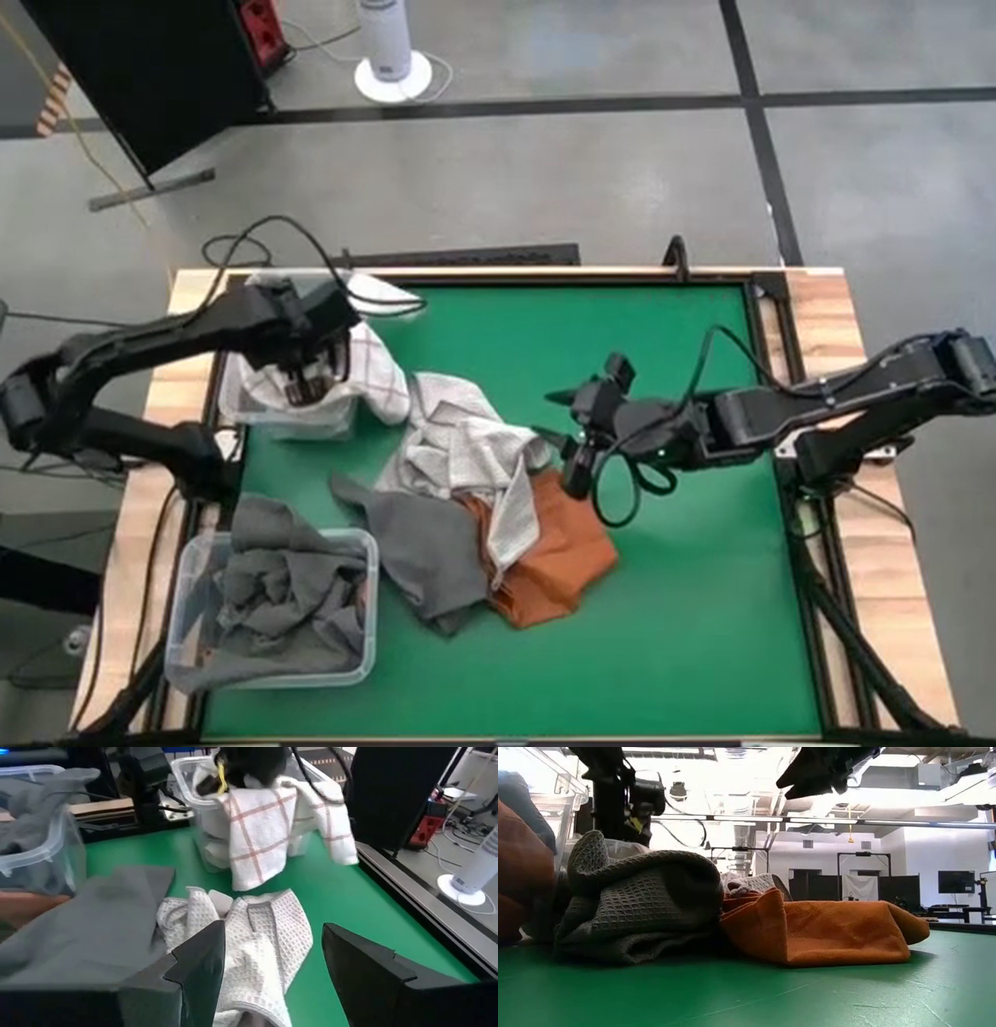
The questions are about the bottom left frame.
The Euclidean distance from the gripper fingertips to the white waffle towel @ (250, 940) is 21 centimeters.
